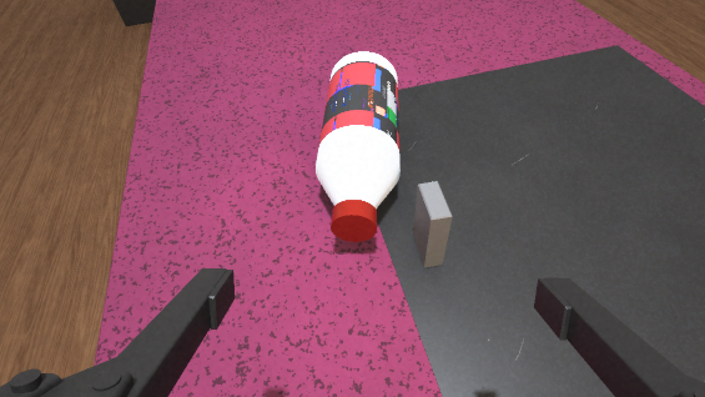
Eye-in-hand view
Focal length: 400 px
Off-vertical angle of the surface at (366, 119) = 78°
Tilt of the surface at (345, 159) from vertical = 57°
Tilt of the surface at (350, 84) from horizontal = 16°
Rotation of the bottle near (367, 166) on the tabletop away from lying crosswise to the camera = 87°
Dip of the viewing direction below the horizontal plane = 50°
